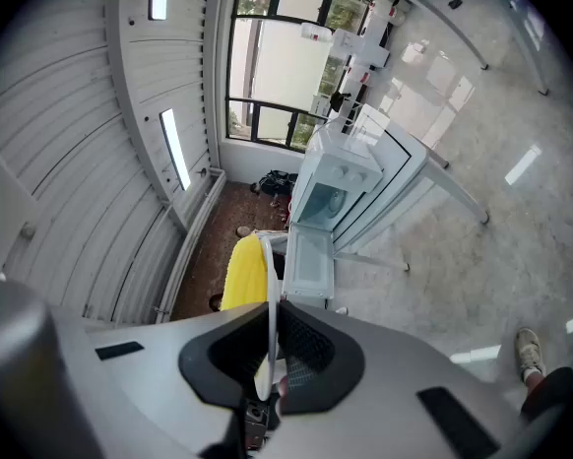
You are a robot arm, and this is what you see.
What's the depth to the surface at (259, 151)? Use a full sentence. In camera coordinates, the surface at (259, 151) has a depth of 10.6 feet.
20 feet — is the surface at (239, 206) closer than that to the camera? Yes or no? yes
does the surface at (250, 135) exceed 20 feet in distance from the camera
Yes or no? no
Which lies at a shorter distance from the camera: the surface at (160, 281) or the surface at (193, 170)? Use a full sentence. The nearer to the camera, of the surface at (160, 281) and the surface at (193, 170), is the surface at (160, 281).
Compare the surface at (171, 254) with the surface at (160, 236): which one is closer to the camera? Use a full sentence. Of the surface at (171, 254) and the surface at (160, 236), the lower depth value goes to the surface at (160, 236).
